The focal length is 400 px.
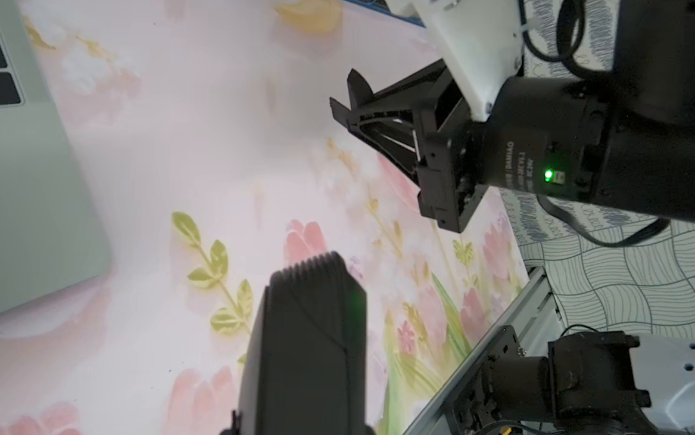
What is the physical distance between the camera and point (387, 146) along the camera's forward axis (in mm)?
282

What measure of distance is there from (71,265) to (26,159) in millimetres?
56

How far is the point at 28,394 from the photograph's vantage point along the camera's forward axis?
0.172 meters

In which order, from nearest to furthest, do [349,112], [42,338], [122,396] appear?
[42,338]
[122,396]
[349,112]

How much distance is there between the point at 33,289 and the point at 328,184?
24.7cm

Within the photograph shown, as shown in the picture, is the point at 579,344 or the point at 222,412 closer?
the point at 222,412

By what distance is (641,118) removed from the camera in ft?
0.616

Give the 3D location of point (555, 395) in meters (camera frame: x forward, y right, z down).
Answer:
(0.411, 0.195, 0.160)

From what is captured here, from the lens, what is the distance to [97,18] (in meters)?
0.242

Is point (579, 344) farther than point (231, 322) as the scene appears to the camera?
Yes

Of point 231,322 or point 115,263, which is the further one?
point 231,322

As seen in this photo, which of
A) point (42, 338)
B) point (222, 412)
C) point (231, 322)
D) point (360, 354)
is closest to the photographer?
point (360, 354)

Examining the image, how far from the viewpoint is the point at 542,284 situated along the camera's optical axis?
738 millimetres

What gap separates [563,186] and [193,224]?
0.706 feet

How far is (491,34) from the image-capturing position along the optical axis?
20.9 centimetres

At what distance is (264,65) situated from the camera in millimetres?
350

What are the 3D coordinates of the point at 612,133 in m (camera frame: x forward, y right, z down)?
(0.194, 0.115, -0.035)

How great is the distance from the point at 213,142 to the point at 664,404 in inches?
16.01

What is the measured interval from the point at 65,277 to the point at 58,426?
0.068 metres

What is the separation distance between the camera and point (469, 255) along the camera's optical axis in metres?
0.557

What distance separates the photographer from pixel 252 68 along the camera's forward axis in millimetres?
337

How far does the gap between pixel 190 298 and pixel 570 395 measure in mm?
356

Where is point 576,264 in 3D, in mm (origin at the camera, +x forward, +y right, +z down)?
(731, 377, 75)
